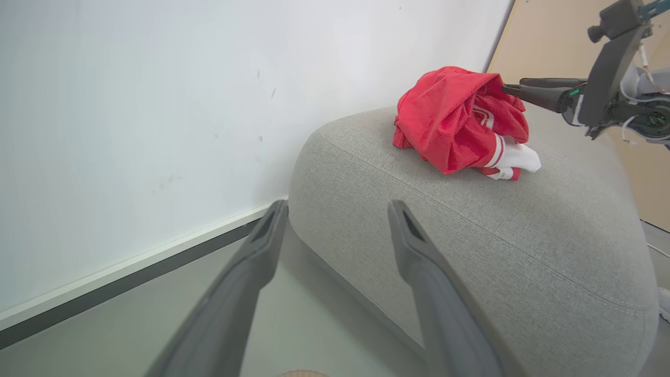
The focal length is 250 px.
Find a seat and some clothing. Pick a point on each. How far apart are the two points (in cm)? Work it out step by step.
Seat: at (471, 246), depth: about 30.5 cm
Clothing: at (450, 120), depth: about 31.4 cm
Difference across the image: about 15.8 cm
Depth difference = 31.4 - 30.5 = 0.9 cm
Straight-line distance = sqrt(difference across the image^2 + depth difference^2) = sqrt(15.8^2 + 0.9^2) = 15.8 cm
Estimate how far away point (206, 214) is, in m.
0.523
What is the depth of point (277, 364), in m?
0.424
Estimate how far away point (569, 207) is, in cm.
31.7
